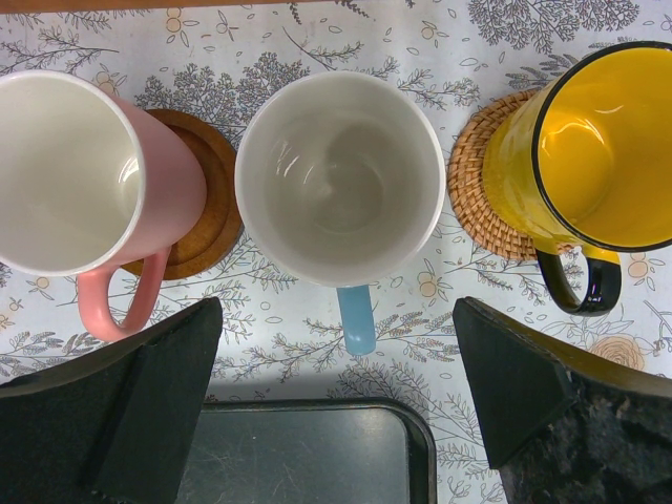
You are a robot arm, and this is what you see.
**Question:** Would the light blue cup near <341, 179> make it through a 5 cm-wide passage? Return a boolean.
**Answer:** false

**Question:** Which of the paler woven coaster and the pink cup near <63, 168> is the camera farther from?
**Answer:** the paler woven coaster

